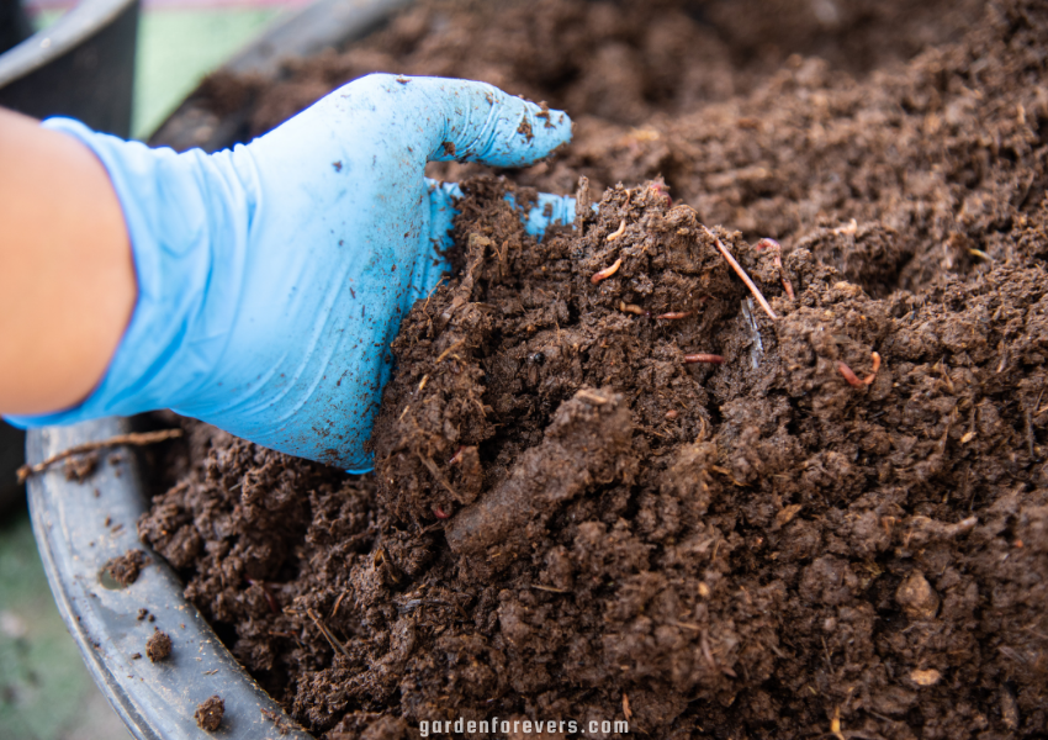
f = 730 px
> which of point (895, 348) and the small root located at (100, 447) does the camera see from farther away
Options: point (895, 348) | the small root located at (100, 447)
the small root located at (100, 447)
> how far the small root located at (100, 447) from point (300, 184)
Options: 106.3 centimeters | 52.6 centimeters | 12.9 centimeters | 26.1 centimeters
12.9 centimeters
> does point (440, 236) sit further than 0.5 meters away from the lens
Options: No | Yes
No
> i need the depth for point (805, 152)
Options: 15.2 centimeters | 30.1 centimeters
30.1 centimeters
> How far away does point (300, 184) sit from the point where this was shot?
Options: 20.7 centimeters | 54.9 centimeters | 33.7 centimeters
20.7 centimeters
